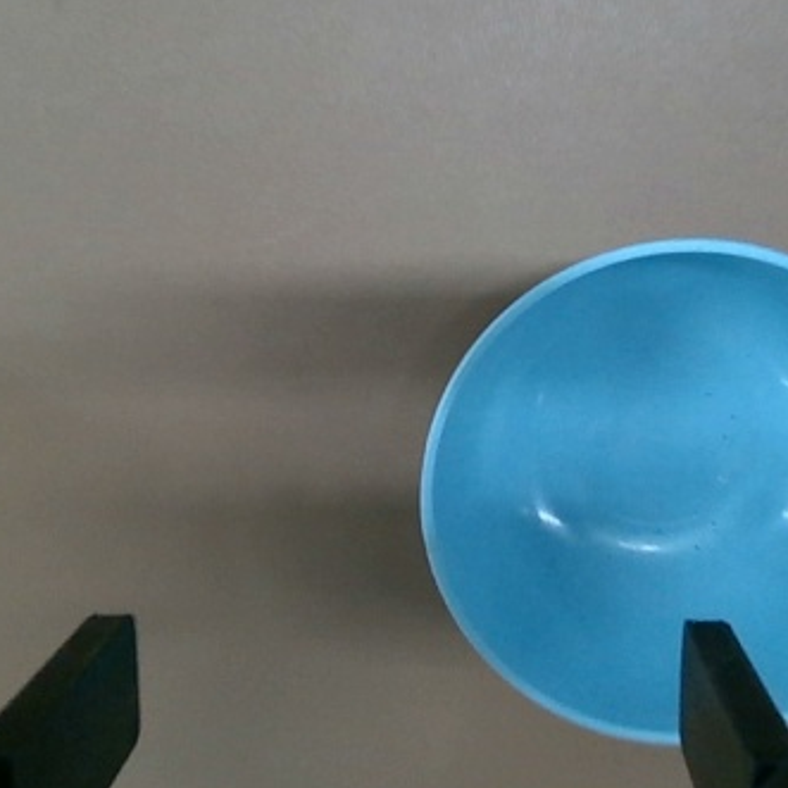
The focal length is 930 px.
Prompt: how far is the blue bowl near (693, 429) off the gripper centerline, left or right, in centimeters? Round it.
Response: right: 8cm

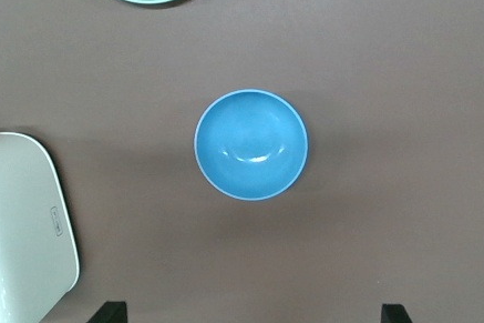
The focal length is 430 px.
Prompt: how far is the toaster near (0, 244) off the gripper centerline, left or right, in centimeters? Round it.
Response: left: 28cm

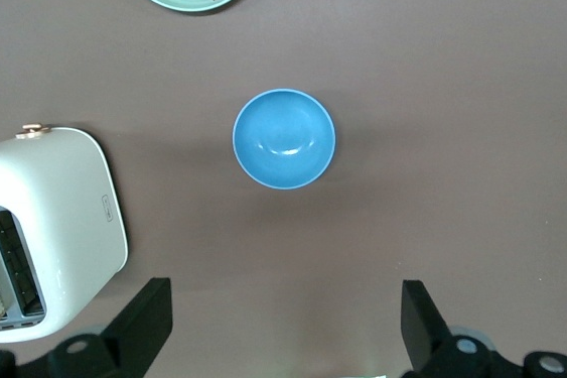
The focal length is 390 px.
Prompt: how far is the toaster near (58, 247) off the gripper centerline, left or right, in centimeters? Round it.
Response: left: 27cm

